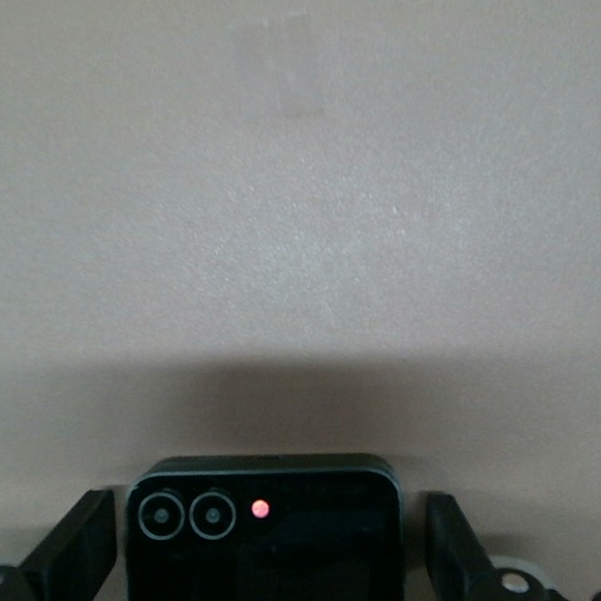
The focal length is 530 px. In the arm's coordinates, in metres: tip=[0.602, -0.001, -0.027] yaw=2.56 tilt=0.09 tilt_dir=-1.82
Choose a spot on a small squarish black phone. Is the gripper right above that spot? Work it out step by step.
Small squarish black phone: pixel (267, 544)
Where the gripper would land: (271, 505)
Offset right in the image ≈ 0.002 m
Offset up in the image ≈ 0.001 m
Image right, in the arm's axes = (cos(yaw), sin(yaw)) = (cos(2.56), sin(2.56)) = (-0.836, 0.549)
Image up, in the arm's axes = (-sin(yaw), cos(yaw)) = (-0.549, -0.836)
Move = offset right · image right + offset up · image up = 0.002 · (-0.836, 0.549) + 0.001 · (-0.549, -0.836) = (-0.002, 0.000) m
Goal = tip + move = (0.602, -0.001) + (-0.002, 0.000) = (0.600, -0.001) m
Length of the move = √((-0.002)² + 0.000²) = 0.002 m
Lined up (within 0.02 m)? 0.002 < 0.02, so yes
